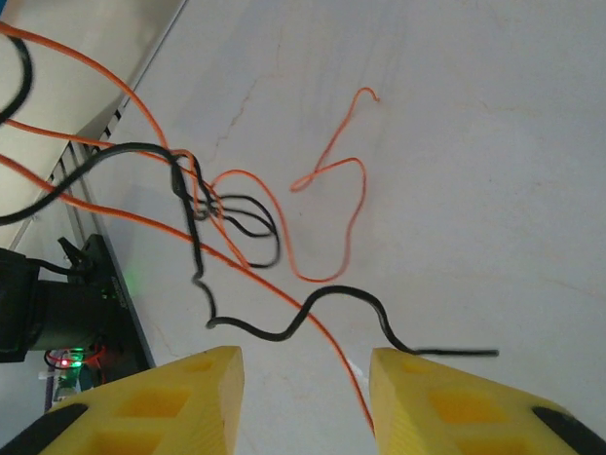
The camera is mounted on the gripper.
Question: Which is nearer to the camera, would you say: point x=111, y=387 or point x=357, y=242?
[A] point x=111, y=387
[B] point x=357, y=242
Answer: A

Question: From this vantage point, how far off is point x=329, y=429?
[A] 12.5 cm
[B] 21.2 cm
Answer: B

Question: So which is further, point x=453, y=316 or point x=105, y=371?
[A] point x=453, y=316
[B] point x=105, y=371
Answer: B

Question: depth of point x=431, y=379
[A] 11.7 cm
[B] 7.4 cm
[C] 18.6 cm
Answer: B

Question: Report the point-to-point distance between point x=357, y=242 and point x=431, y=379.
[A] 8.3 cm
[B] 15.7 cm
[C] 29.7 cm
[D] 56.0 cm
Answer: B

